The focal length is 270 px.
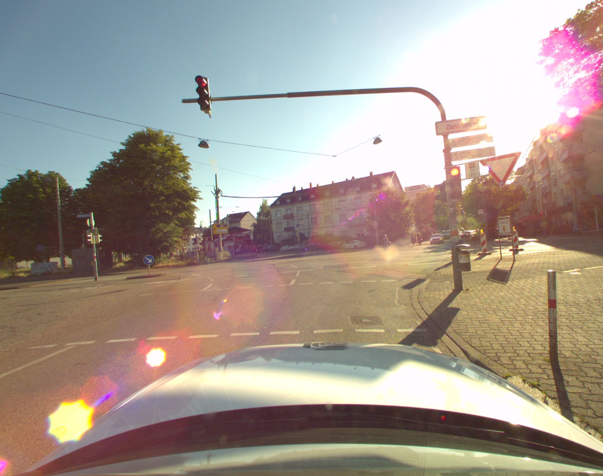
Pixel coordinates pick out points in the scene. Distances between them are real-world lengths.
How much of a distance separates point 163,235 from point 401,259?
2735 centimetres

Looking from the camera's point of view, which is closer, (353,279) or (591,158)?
(353,279)

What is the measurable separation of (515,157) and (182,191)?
32920 mm

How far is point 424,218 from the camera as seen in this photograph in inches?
3027

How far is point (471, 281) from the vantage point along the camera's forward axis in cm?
753

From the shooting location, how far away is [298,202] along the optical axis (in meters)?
77.8

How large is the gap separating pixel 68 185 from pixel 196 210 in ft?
71.0

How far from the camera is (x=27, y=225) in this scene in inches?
1566

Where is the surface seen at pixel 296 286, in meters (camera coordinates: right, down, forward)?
(-0.11, 1.56, 8.89)

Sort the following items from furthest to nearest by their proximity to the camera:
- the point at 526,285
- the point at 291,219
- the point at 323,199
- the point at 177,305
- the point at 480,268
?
the point at 291,219, the point at 323,199, the point at 480,268, the point at 177,305, the point at 526,285

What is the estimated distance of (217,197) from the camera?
34074 millimetres

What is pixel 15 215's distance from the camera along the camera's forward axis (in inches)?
1419

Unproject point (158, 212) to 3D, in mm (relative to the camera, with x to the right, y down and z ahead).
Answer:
(-16349, -2949, 33121)

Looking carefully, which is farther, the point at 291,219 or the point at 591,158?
the point at 291,219

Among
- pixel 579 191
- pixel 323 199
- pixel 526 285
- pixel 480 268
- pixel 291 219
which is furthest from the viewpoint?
pixel 291 219

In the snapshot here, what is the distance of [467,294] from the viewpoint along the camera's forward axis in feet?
19.9

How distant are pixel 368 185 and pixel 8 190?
202 feet

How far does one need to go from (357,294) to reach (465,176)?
13.0ft

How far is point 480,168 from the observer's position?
6.58m

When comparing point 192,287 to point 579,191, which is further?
point 579,191

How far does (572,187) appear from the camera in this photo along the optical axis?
32229mm

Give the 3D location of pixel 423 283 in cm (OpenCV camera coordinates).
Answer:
(372, 136, 797)

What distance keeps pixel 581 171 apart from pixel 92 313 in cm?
4480
